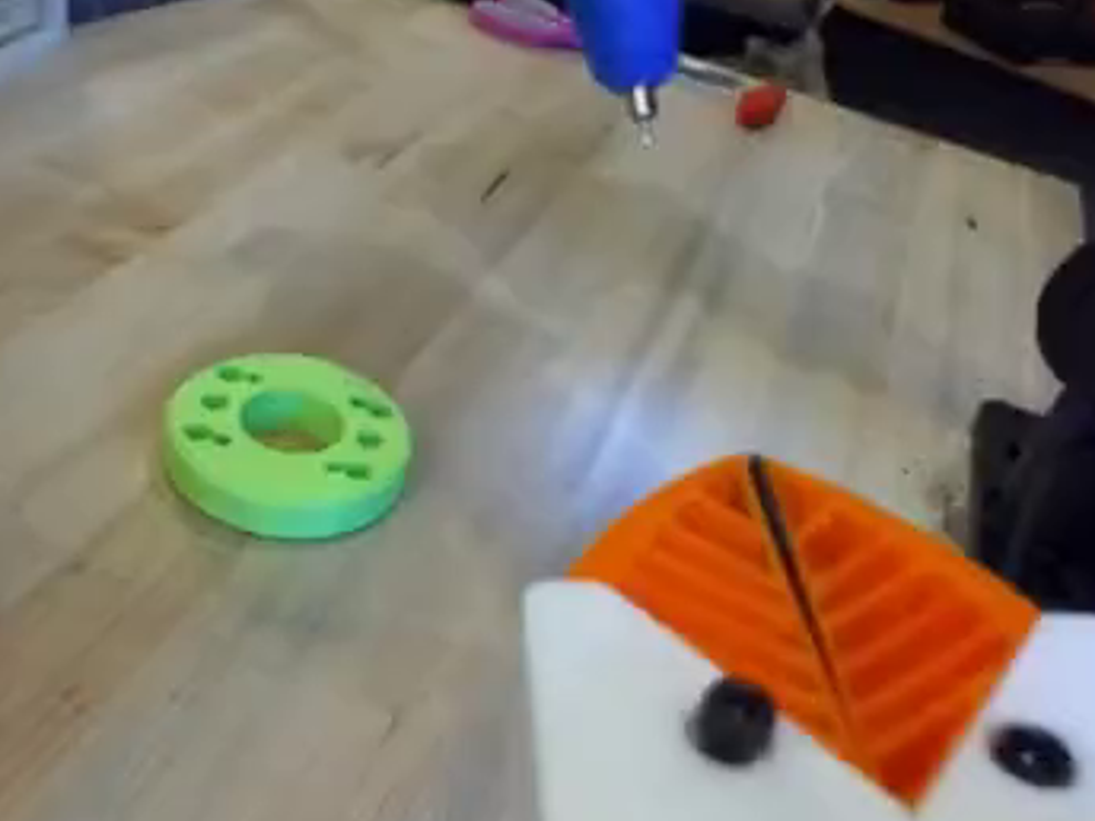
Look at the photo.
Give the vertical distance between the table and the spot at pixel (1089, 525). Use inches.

1.6in

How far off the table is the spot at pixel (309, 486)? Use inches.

0.7in

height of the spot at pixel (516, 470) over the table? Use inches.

0.0in

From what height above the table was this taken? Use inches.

10.9in

